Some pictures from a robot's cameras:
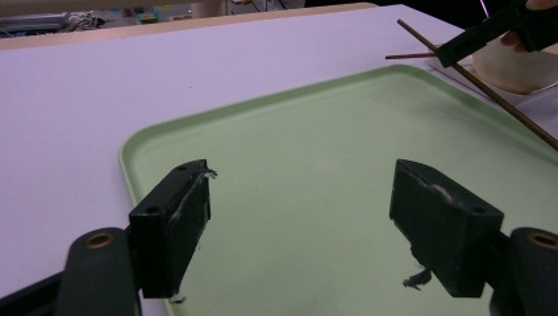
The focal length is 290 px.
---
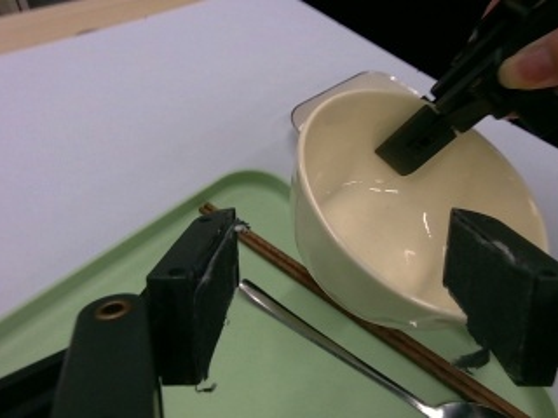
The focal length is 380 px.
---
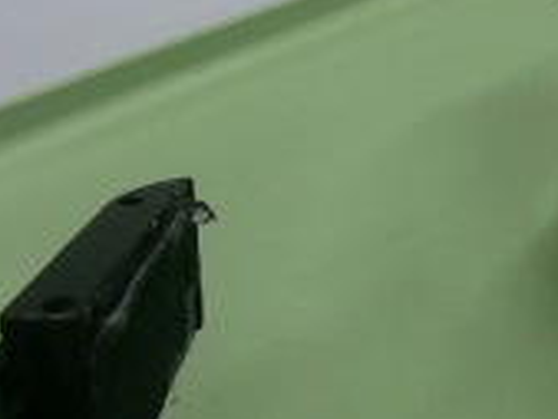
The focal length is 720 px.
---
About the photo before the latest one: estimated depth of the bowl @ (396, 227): 20.5 centimeters
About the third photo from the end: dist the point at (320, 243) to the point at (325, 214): 2.4 centimeters
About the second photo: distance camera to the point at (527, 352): 6.7 centimeters
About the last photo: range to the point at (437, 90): 24.1 centimeters
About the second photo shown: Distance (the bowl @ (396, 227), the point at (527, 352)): 14.0 centimeters
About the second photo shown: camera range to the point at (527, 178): 34.1 centimeters
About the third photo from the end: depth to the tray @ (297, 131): 27.7 centimeters
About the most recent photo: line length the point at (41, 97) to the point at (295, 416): 11.8 centimeters
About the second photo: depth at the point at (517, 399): 21.0 centimeters
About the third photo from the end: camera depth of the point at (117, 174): 22.4 centimeters
